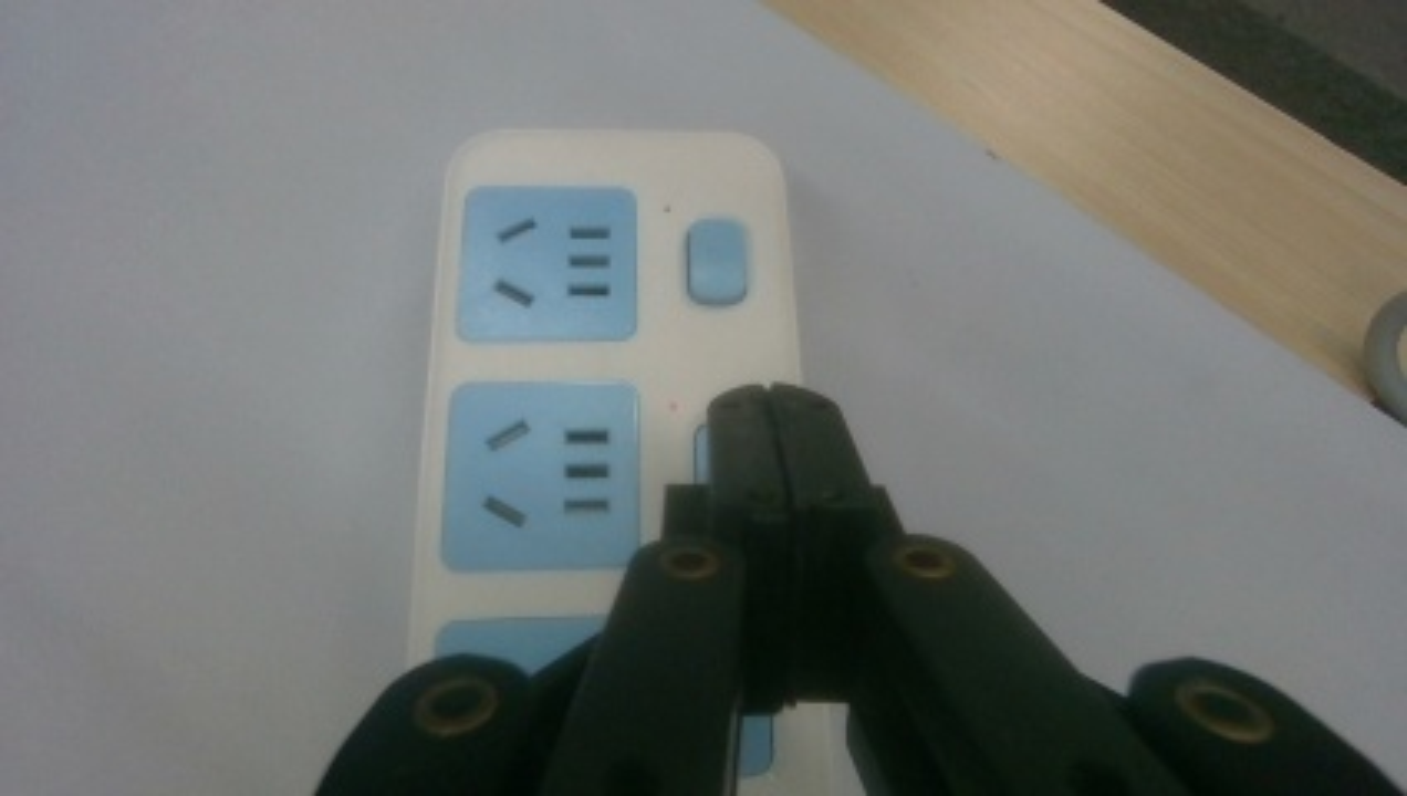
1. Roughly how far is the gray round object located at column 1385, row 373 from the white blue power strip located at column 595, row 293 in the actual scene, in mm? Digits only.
212
